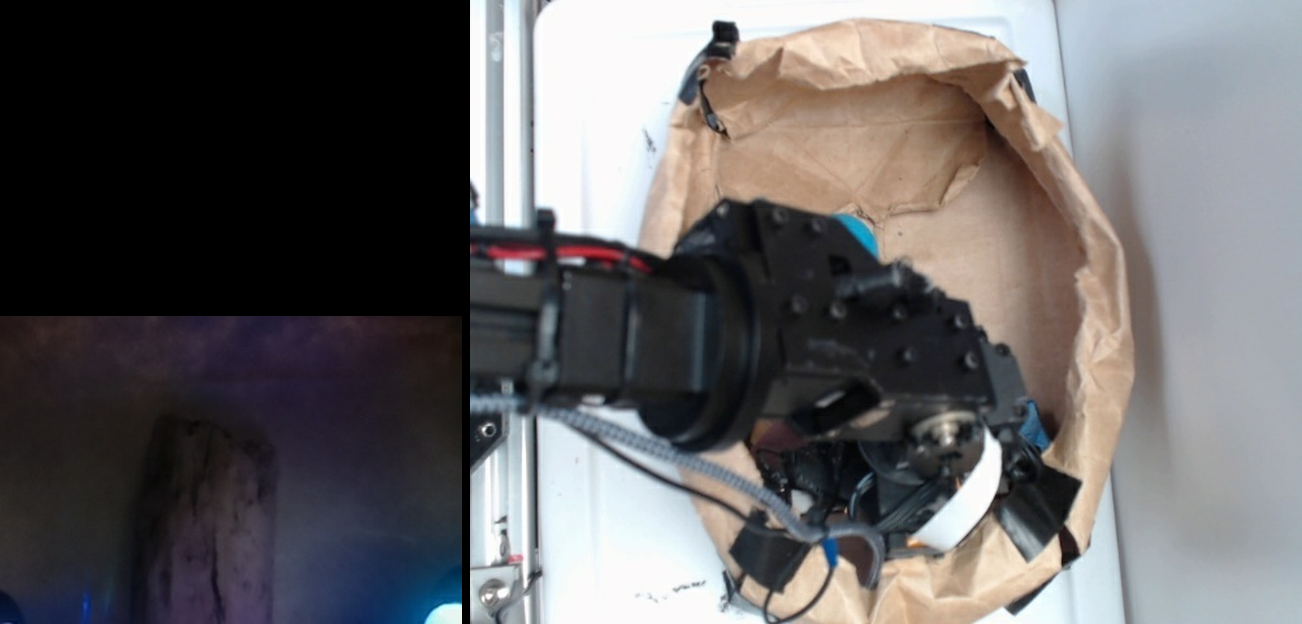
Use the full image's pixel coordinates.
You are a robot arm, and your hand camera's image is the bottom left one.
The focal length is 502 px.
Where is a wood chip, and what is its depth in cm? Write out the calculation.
Position in the image: (202, 606)
Edges: (133, 608), (271, 611)
Span in the image = √((271 - 133)² + (611 - 608)²) = 138 px
Actual span ≈ 2.1 cm
Distance from the camera = focal length · actual span / span in the image = 502 · 2.1 / 138 = 7.6 cm
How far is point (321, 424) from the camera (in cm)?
8.9
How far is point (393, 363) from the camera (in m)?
0.09
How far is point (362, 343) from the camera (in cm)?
8.7
